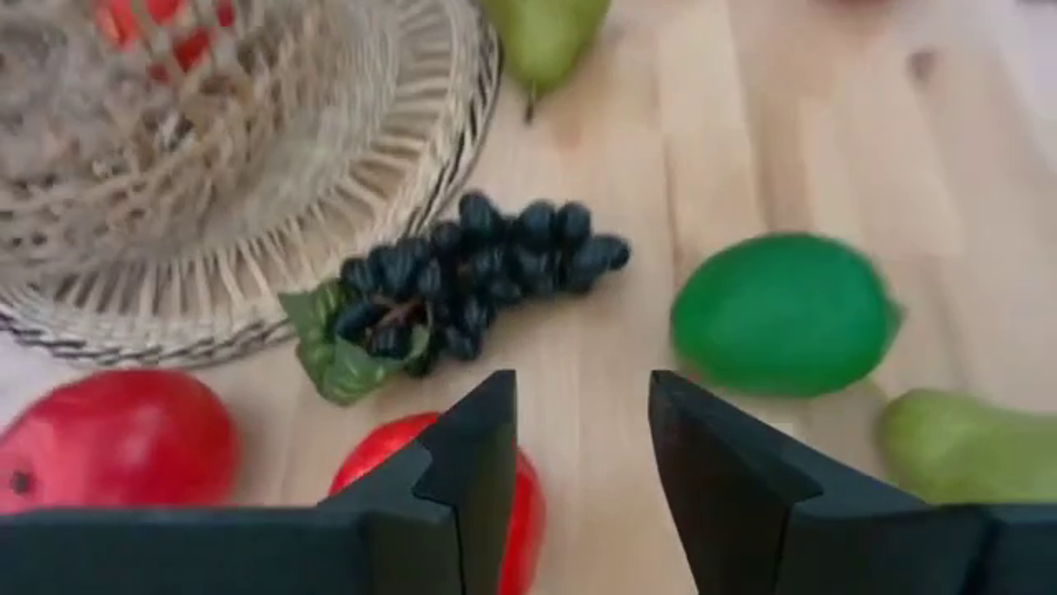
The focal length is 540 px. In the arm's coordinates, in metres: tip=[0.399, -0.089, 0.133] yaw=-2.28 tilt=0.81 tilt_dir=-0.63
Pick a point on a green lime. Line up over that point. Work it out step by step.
Green lime: at (785, 314)
Spot straight below the gripper: (584, 484)
Offset right in the picture ≈ 0.074 m
Offset up in the picture ≈ 0.049 m
Picture right, in the arm's axes = (cos(yaw), sin(yaw)) = (cos(-2.28), sin(-2.28)) = (-0.651, -0.759)
Picture up, in the arm's axes = (-sin(yaw), cos(yaw)) = (0.759, -0.651)
Move = offset right × picture right + offset up × picture up = 0.074 × (-0.651, -0.759) + 0.049 × (0.759, -0.651) = (-0.011, -0.088) m
Target = tip + move = (0.399, -0.089) + (-0.011, -0.088) = (0.388, -0.177) m
Length of the move = √((-0.011)² + (-0.088)²) = 0.089 m
Lined up before the move (within 0.02 m)? 0.089 ≥ 0.02, so no
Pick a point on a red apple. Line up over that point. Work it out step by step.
Red apple: at (524, 526)
Spot straight below the gripper: (584, 484)
Offset right in the picture ≈ -0.020 m
Offset up in the picture ≈ -0.020 m
Picture right, in the arm's axes = (cos(yaw), sin(yaw)) = (cos(-2.28), sin(-2.28)) = (-0.651, -0.759)
Picture up, in the arm's axes = (-sin(yaw), cos(yaw)) = (0.759, -0.651)
Move = offset right × picture right + offset up × picture up = -0.020 × (-0.651, -0.759) + (-0.020) × (0.759, -0.651) = (-0.002, 0.028) m
Target = tip + move = (0.399, -0.089) + (-0.002, 0.028) = (0.397, -0.061) m
Length of the move = √((-0.002)² + 0.028²) = 0.028 m
Lined up before the move (within 0.02 m)? 0.028 ≥ 0.02, so no
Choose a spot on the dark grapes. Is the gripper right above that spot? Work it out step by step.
Dark grapes: at (471, 283)
Spot straight below the gripper: (584, 484)
Offset right in the picture ≈ -0.047 m
Offset up in the picture ≈ 0.084 m
Picture right, in the arm's axes = (cos(yaw), sin(yaw)) = (cos(-2.28), sin(-2.28)) = (-0.651, -0.759)
Picture up, in the arm's axes = (-sin(yaw), cos(yaw)) = (0.759, -0.651)
Move = offset right × picture right + offset up × picture up = -0.047 × (-0.651, -0.759) + 0.084 × (0.759, -0.651) = (0.094, -0.019) m
Target = tip + move = (0.399, -0.089) + (0.094, -0.019) = (0.493, -0.108) m
Length of the move = √(0.094² + (-0.019)²) = 0.096 m
Lined up (within 0.02 m)? 0.096 ≥ 0.02, so no
